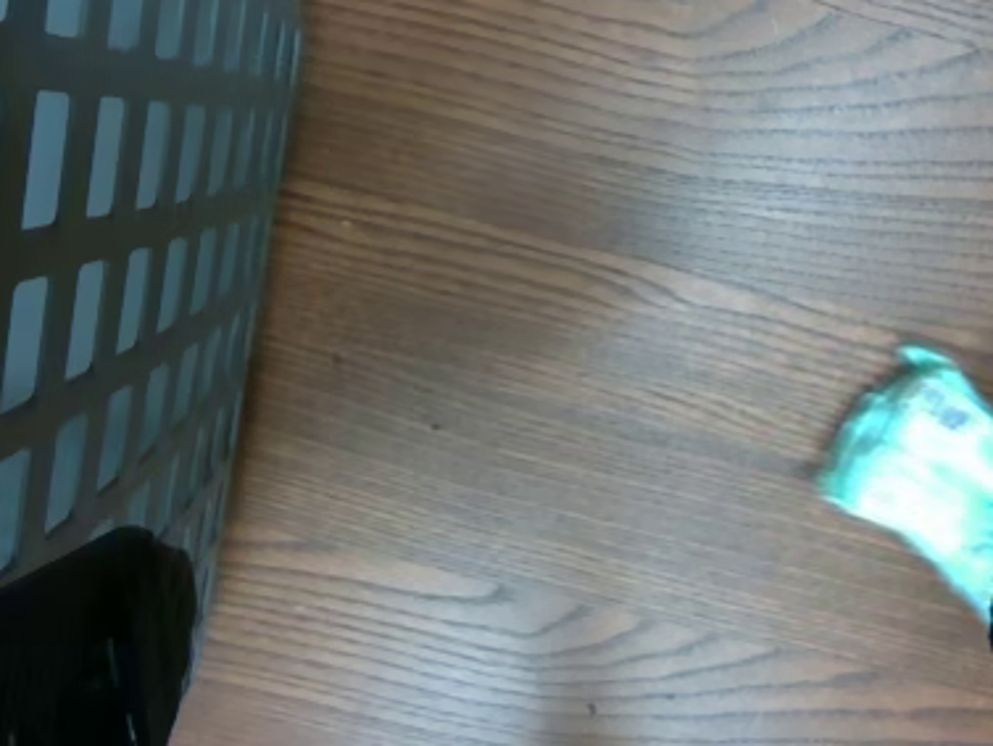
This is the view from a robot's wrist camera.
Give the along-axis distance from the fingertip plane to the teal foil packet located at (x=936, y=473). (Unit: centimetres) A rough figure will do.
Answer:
21 cm
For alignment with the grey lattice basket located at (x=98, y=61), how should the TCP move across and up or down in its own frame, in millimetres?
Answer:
98 mm to the left, 36 mm up
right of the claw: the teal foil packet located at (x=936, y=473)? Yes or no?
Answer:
Yes
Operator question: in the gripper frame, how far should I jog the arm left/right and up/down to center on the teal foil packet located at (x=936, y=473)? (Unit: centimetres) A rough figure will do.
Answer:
14 cm to the right, 15 cm down
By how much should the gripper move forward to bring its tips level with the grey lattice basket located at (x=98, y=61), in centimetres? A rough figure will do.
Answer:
10 cm
